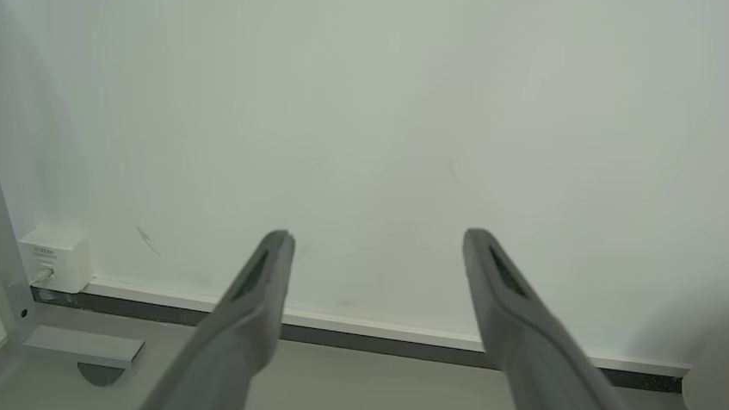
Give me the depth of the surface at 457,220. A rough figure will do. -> The camera is 0.65 meters from the surface at 457,220.
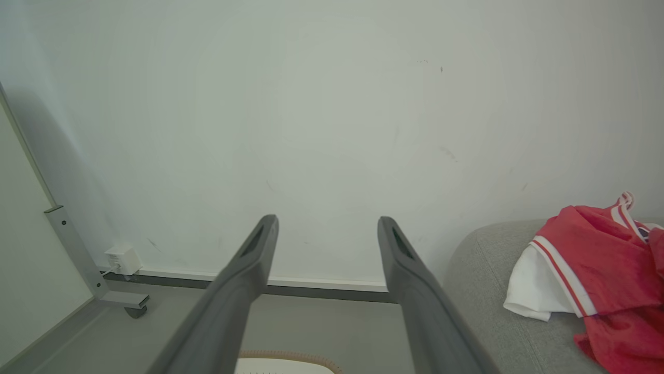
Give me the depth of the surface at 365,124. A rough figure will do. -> The camera is 0.55 meters from the surface at 365,124.
